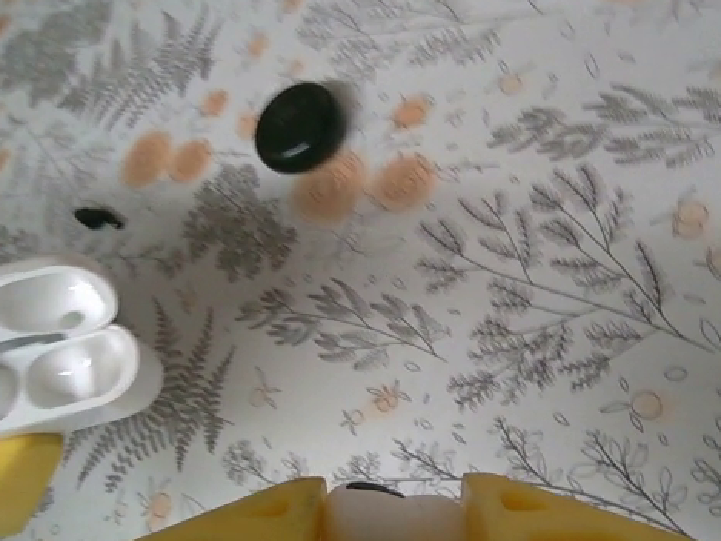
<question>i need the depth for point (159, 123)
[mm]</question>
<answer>387 millimetres</answer>
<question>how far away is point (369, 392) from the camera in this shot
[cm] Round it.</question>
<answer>24 centimetres</answer>
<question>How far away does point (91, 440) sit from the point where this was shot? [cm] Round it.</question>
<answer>31 centimetres</answer>
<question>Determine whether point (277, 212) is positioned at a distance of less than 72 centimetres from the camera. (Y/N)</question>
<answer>Y</answer>
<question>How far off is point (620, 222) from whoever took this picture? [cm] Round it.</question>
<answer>22 centimetres</answer>
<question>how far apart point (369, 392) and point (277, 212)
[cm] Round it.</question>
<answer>11 centimetres</answer>
